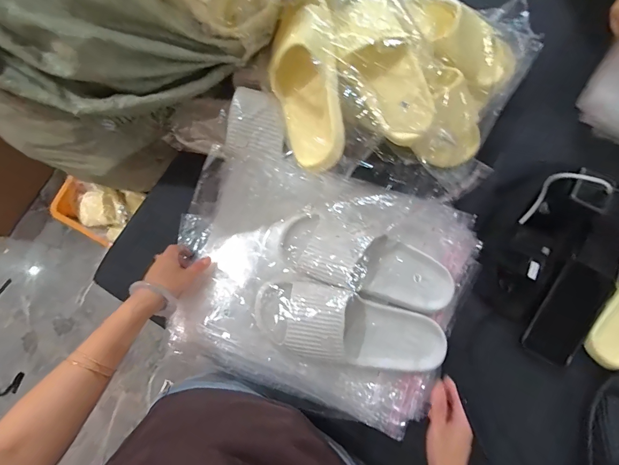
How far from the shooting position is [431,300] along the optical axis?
53.7 cm

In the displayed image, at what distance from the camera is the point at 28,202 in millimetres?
1457

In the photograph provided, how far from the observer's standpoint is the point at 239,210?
1.841 feet

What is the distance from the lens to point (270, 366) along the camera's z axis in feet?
1.758

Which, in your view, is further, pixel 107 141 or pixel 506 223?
pixel 107 141

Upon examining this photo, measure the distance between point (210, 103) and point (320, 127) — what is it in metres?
0.243

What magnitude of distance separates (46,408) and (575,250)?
72.9 cm

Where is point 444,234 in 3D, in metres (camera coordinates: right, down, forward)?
(0.217, 0.003, 0.562)

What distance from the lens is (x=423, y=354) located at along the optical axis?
1.707 ft

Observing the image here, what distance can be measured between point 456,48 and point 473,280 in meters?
0.354

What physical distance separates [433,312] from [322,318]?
18.4 centimetres

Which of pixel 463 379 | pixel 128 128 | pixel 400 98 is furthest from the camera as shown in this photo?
pixel 128 128

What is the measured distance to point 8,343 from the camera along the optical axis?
1.371m

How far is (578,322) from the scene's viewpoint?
543mm

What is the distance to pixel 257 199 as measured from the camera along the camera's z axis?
0.553 metres

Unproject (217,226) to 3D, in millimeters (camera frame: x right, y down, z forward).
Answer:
(-153, -9, 578)

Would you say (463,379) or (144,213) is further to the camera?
(144,213)

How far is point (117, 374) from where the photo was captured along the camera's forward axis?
1.311 metres

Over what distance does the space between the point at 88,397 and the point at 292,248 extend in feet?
1.024

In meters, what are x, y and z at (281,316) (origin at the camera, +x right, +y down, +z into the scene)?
(-0.040, 0.120, 0.497)

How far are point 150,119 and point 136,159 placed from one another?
0.149m

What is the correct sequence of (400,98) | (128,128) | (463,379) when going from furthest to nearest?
(128,128) > (463,379) > (400,98)
